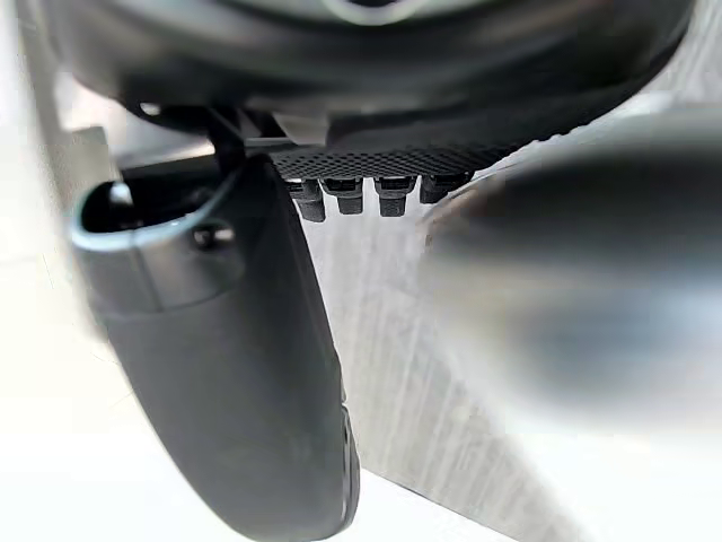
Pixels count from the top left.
Question: Pixel (313,451) — depth in cm?
Answer: 7.1

Question: What's the z-distance of pixel (263,181) from the camera in cm?
Answer: 6.1

Question: What's farther from the viewpoint: pixel (394,437) or pixel (271,395)?
Answer: pixel (394,437)

